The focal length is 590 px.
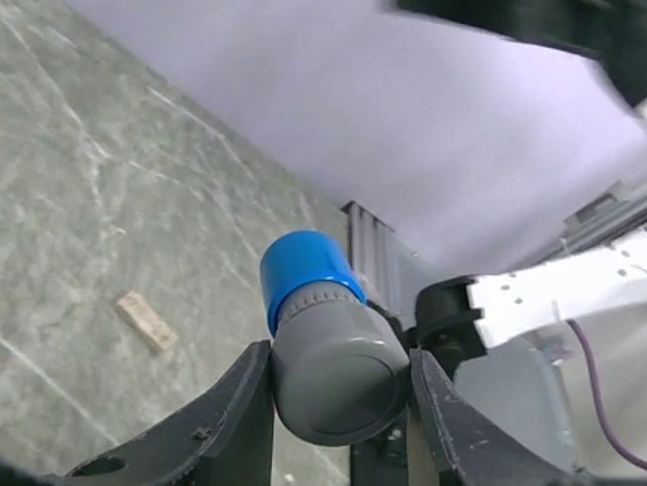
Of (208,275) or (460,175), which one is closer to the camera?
(208,275)

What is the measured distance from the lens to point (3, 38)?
1.887 ft

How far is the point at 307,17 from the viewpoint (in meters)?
0.70

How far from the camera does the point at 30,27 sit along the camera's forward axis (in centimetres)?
61.0

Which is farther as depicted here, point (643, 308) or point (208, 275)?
point (643, 308)

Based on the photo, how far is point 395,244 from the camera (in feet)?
2.96

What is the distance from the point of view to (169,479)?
0.217 feet

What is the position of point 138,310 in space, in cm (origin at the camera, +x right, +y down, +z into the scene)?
(-15.0, 5.5, 48.6)

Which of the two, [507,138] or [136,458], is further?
[507,138]

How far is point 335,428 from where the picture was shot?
5.08 inches

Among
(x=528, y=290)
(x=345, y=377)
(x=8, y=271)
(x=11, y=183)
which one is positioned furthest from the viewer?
(x=528, y=290)

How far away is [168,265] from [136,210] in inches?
2.42

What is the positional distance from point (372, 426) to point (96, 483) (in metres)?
0.08

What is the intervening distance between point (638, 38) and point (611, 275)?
23.9 cm

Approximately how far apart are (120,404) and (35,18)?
0.41m

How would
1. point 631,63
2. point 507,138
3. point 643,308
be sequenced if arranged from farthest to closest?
point 643,308
point 507,138
point 631,63

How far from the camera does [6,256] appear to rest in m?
0.45

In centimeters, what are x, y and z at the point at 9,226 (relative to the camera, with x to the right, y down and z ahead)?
(-23.7, -1.2, 46.2)

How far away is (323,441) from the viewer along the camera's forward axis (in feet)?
0.43

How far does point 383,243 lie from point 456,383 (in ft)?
0.76

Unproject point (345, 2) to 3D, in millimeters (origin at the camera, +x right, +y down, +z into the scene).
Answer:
(27, -273, 688)

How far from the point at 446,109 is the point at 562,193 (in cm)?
24.2

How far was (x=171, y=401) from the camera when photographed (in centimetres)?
47.0
